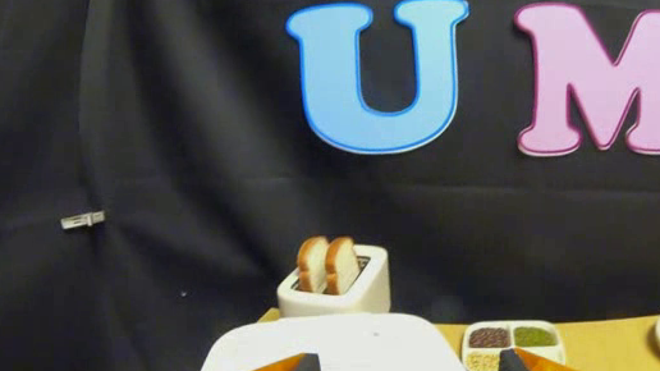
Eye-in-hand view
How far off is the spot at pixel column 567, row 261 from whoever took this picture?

64.1 cm

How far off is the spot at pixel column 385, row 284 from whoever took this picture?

67.3 cm

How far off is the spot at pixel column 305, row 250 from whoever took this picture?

60.9 cm

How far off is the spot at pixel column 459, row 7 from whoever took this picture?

62.2 cm

